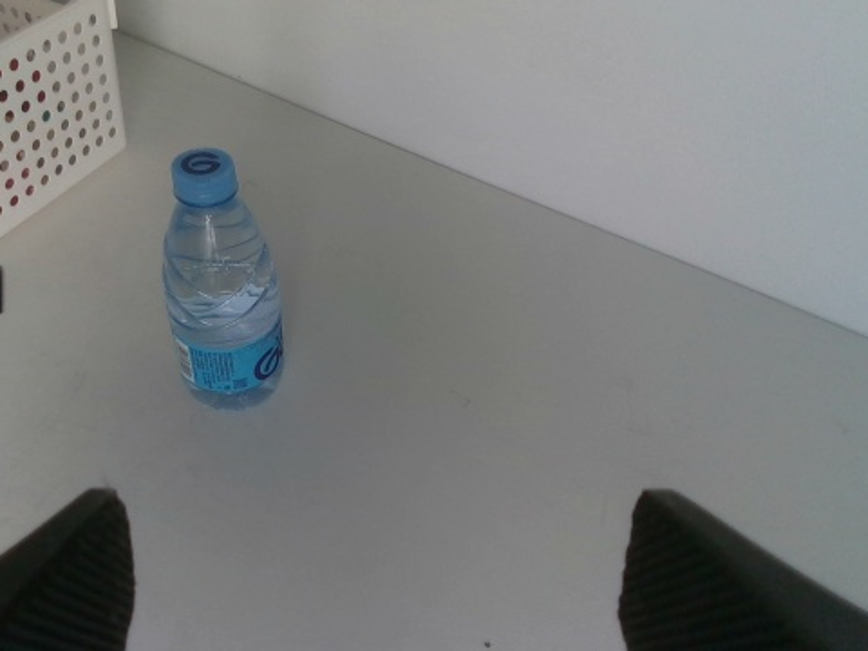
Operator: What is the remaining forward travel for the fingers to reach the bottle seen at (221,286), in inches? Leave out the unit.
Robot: 12.7
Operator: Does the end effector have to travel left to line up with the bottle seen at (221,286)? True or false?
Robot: true
